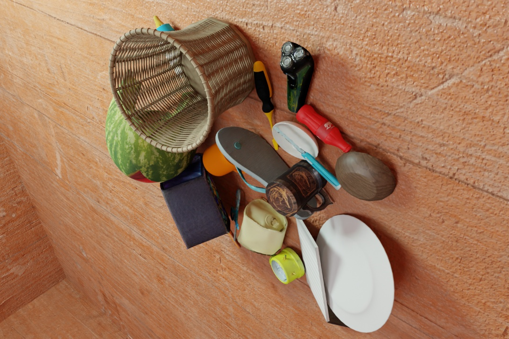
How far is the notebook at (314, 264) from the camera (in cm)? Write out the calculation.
Edges: (296, 218), (328, 321)
Real size across the line of sight ~ 24.8 cm
Size in pixels = sqrt((328 - 296)**2 + (321 - 218)**2) = 108 px
Focal length ~ 430 px
Distance from the camera = focal length * real size / size in pixels = 430 * 24.8 / 108 = 98.7 cm
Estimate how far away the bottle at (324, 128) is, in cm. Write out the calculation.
Edges: (299, 109), (349, 150)
Real size across the line of sight ~ 12.0 cm
Size in pixels = sqrt((349 - 299)**2 + (150 - 109)**2) = 65 px
Distance from the camera = focal length * real size / size in pixels = 430 * 12.0 / 65 = 79.4 cm
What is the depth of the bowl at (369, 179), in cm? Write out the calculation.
Edges: (336, 176), (395, 176)
Real size across the line of sight ~ 10.8 cm
Size in pixels = 395 - 336 = 59 px
Distance from the camera = focal length * real size / size in pixels = 430 * 10.8 / 59 = 78.7 cm
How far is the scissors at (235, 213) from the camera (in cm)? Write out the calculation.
Edges: (238, 188), (234, 241)
Real size across the line of sight ~ 13.8 cm
Size in pixels = sqrt((238 - 234)**2 + (241 - 188)**2) = 53 px
Distance from the camera = focal length * real size / size in pixels = 430 * 13.8 / 53 = 112.0 cm
